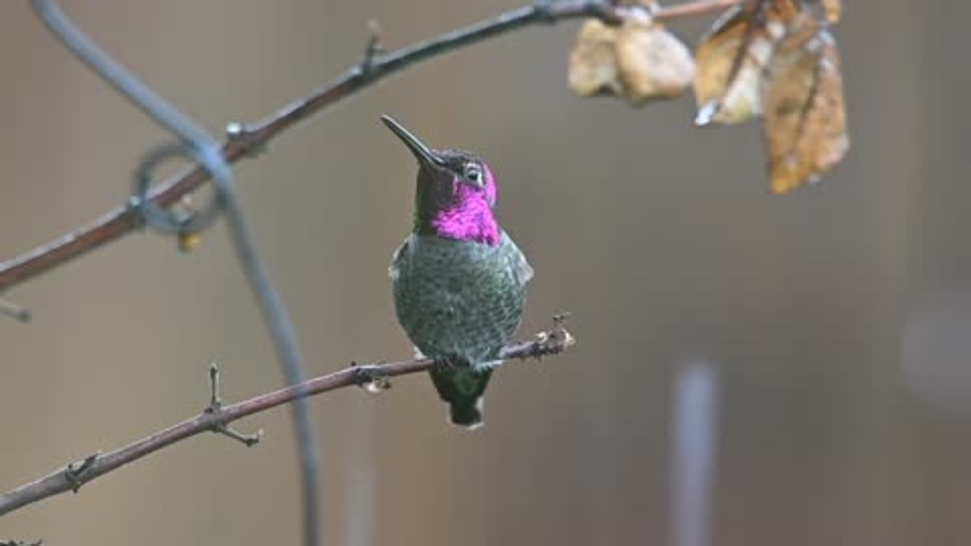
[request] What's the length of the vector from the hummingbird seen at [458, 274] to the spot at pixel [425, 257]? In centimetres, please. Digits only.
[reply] 1.9
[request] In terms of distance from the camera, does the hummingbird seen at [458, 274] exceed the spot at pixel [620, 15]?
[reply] yes
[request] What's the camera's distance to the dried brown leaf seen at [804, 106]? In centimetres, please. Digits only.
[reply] 48.6
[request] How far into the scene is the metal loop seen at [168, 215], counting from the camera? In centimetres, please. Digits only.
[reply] 45.4
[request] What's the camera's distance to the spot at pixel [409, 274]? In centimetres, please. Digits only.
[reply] 58.9
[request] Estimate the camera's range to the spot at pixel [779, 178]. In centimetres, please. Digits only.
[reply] 48.8
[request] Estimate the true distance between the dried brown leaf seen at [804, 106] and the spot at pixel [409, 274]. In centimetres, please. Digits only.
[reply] 14.5
